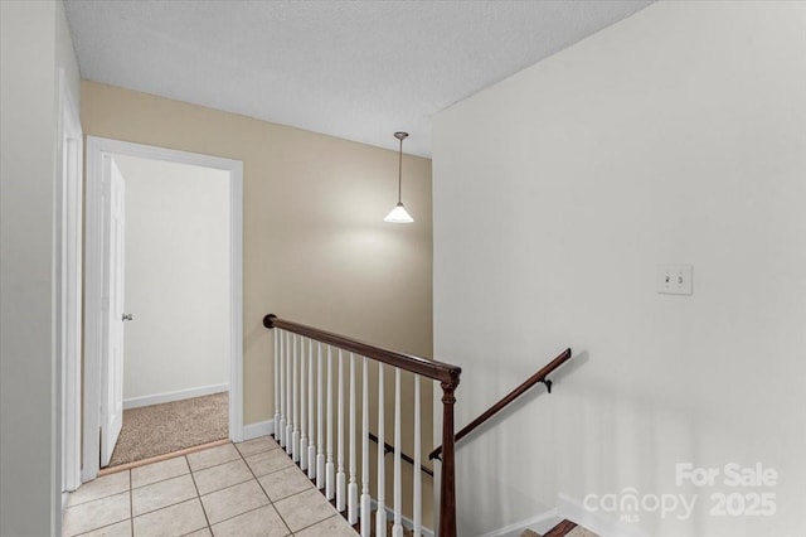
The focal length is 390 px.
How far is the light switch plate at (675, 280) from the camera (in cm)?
161.2
